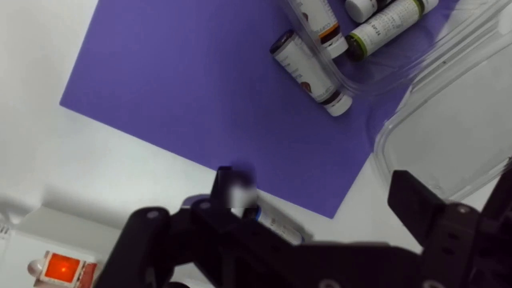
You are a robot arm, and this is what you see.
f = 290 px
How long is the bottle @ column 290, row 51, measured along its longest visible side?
close to 8.0cm
